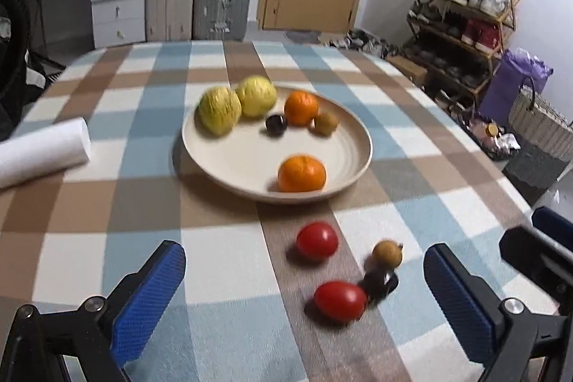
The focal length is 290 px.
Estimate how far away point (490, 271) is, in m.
0.250
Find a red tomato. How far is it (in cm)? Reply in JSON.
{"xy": [341, 300], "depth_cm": 18.9}
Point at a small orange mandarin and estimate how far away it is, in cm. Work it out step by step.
Position in the image: (300, 174)
Endpoints: (277, 173), (326, 173)
Size in the image = 326 - 277 = 49 px
Real size ≈ 4.7 cm
Depth = focal length × real size / size in the image = 290 × 4.7 / 49 = 27.8 cm
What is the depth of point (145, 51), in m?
0.538
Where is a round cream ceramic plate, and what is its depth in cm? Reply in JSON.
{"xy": [245, 159], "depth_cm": 32.2}
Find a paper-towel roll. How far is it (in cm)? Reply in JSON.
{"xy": [59, 147], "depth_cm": 23.0}
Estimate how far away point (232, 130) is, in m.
0.358
